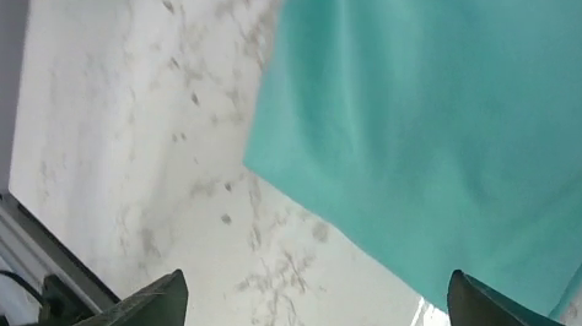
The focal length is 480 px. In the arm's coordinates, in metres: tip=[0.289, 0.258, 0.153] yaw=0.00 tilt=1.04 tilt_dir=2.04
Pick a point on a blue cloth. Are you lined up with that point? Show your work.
Blue cloth: at (484, 90)
Spot straight below the gripper: (458, 261)
Offset right in the picture ≈ 0.018 m
Offset up in the picture ≈ 0.082 m
Picture right, in the arm's axes = (cos(yaw), sin(yaw)) = (cos(0.00), sin(0.00)) = (1.000, 0.000)
Picture up, in the arm's axes = (-sin(yaw), cos(yaw)) = (0.000, 1.000)
Move = offset right × picture right + offset up × picture up = 0.018 × (1.000, 0.000) + 0.082 × (0.000, 1.000) = (0.018, 0.082) m
Target = tip + move = (0.289, 0.258) + (0.018, 0.082) = (0.307, 0.340) m
Length of the move = √(0.018² + 0.082²) = 0.084 m
Lined up (within 0.02 m)? 0.084 ≥ 0.02, so no
